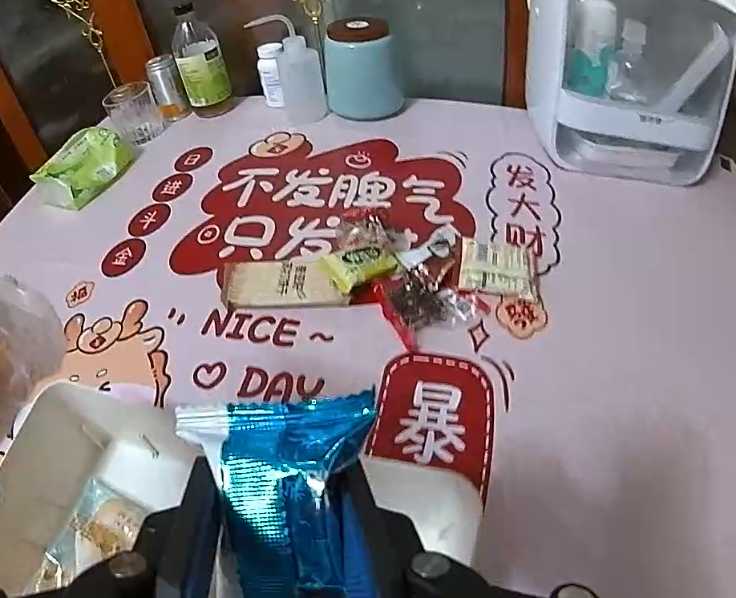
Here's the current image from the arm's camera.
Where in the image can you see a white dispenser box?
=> column 628, row 63
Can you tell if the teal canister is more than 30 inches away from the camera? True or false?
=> False.
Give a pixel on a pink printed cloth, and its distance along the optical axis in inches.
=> column 636, row 401, 14.6 inches
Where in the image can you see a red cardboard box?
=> I can't find the red cardboard box in this picture.
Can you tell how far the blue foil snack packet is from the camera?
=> 4.0 inches.
